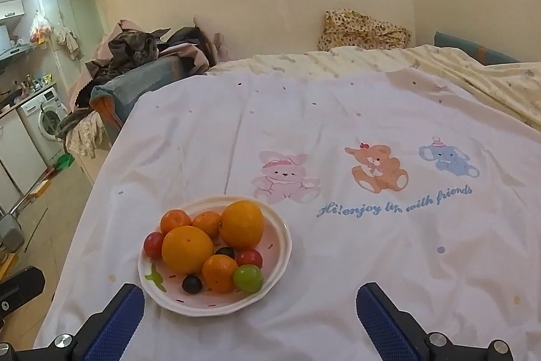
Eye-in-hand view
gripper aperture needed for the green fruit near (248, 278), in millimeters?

31 mm

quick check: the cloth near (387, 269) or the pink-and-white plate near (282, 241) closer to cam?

the cloth

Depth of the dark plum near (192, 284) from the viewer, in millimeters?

296 mm

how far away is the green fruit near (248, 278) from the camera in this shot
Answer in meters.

0.265 m

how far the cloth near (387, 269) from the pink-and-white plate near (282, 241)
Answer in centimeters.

13.4 cm

